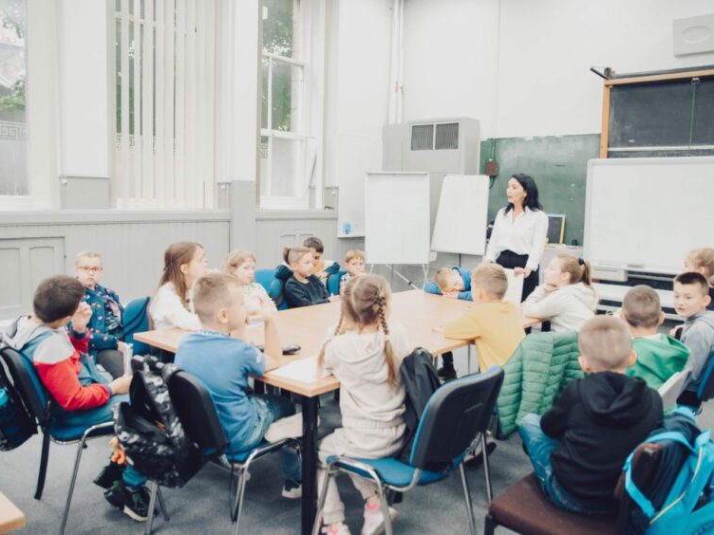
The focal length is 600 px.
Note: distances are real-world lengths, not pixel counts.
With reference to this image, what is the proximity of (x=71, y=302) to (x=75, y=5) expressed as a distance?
3160mm

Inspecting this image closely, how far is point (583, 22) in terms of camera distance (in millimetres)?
6017

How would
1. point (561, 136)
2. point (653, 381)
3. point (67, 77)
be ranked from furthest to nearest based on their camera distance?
point (561, 136), point (67, 77), point (653, 381)

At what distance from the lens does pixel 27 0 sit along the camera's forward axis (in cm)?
439

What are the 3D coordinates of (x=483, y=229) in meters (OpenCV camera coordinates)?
(1.33, -0.40, 6.33)

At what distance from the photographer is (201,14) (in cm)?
551

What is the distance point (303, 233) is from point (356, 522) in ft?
14.0

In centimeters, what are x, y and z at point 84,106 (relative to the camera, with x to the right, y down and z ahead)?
(-207, -122, 459)

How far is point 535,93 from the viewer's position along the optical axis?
6376mm

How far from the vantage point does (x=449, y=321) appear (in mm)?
3246

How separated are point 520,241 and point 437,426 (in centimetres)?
281

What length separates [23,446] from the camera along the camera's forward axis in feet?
10.6

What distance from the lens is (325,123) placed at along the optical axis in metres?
6.79

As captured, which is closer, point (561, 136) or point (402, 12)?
point (561, 136)

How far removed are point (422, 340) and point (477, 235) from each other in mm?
3744

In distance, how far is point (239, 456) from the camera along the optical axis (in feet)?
6.96

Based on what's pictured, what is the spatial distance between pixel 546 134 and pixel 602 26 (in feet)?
3.72

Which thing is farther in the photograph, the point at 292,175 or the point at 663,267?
the point at 292,175

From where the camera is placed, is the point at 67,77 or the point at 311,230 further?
the point at 311,230

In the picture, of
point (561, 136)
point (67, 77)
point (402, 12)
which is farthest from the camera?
point (402, 12)

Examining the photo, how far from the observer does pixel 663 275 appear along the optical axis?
528 centimetres

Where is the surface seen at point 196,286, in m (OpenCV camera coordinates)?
(-0.59, 0.07, 2.22)

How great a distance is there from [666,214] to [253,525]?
436 centimetres
